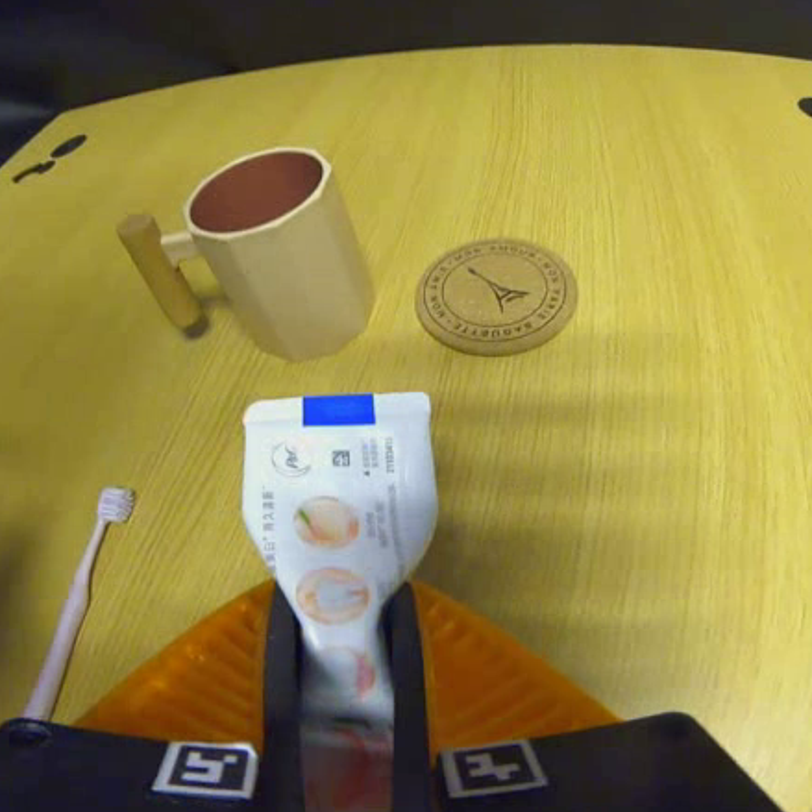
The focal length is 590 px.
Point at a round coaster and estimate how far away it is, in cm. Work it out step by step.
Pixel: (494, 293)
Endpoints: (418, 296), (576, 296)
Span in pixels = 576 - 418 = 158 px
Real span ≈ 9.1 cm
Distance = focal length × real span / span in pixels = 590 × 9.1 / 158 = 34.0 cm
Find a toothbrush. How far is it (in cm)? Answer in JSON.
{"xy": [117, 500], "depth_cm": 28.7}
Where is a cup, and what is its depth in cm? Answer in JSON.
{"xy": [272, 241], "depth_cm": 27.6}
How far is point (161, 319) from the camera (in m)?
0.397
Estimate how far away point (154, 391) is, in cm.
35.1
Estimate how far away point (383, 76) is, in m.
0.593
